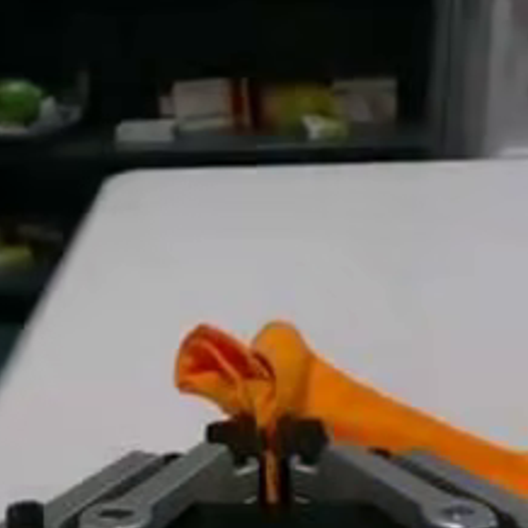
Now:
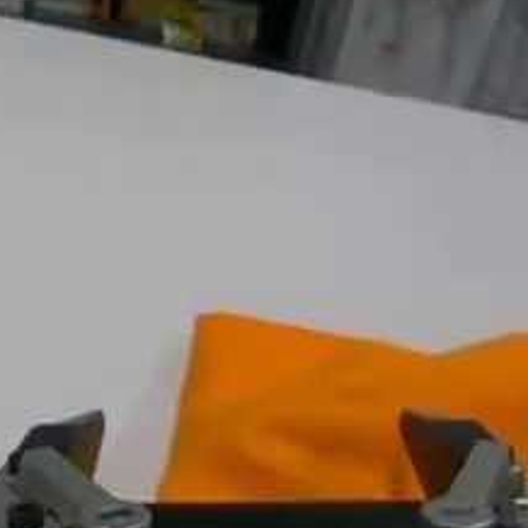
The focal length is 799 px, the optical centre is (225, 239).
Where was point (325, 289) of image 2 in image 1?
out of view
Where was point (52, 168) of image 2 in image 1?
[295, 310]
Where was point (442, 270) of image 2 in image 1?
out of view
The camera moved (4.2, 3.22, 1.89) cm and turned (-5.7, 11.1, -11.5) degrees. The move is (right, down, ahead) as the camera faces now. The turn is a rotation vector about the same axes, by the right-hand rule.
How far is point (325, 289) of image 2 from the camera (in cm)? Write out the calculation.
Match in image 1: out of view, so can't triangulate
Depth by eye: about 38.0 cm
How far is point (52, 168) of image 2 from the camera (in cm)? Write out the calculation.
Match in image 1: (295, 310)
Lens distortion: small
Corrected for the turn = (295, 310) rotated by (5.7, -11.1, 11.5) degrees = (133, 228)
Shift in x = 133 - 52 = 81 px
Pixels from centre = 133 - 225 = -92 px
Depth = (focal length * move right - pixels from centre * move ahead) / shift = (799 * 4.2 - (-92) * 1.89) / 81 = (3355.8 - (-173.88)) / 81 = 3529.68 / 81 = 43.6 cm
